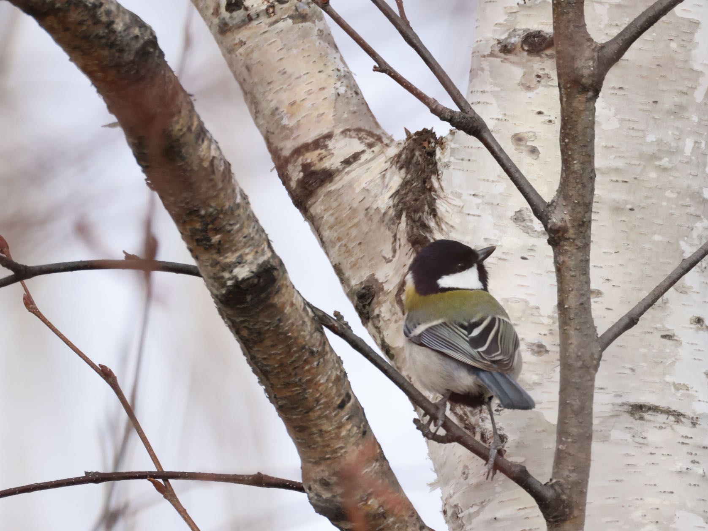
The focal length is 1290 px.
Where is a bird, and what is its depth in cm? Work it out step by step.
Position in the image: (461, 333)
Opposite edges: (430, 243), (492, 469)
Span in pixels = sqrt((492 - 430)^2 + (469 - 243)^2) = 234 px
Actual span ≈ 10.4 cm
Distance from the camera = focal length * actual span / span in pixels = 1290 * 10.4 / 234 = 57.3 cm
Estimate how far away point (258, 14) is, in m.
0.613
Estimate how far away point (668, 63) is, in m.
0.557
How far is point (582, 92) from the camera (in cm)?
39.9
